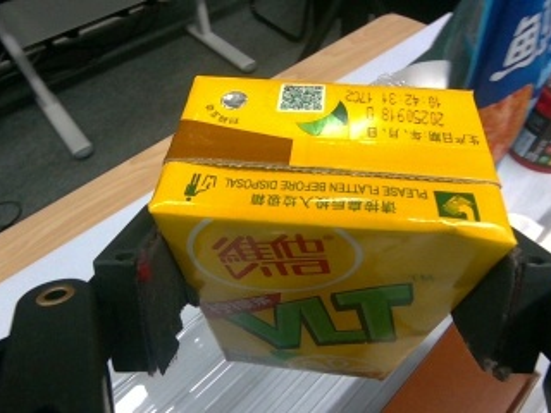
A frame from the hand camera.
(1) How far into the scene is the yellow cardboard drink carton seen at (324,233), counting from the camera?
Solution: Roughly 7.0 cm
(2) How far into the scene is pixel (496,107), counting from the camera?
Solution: Roughly 26.7 cm
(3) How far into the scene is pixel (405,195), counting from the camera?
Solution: Roughly 7.1 cm
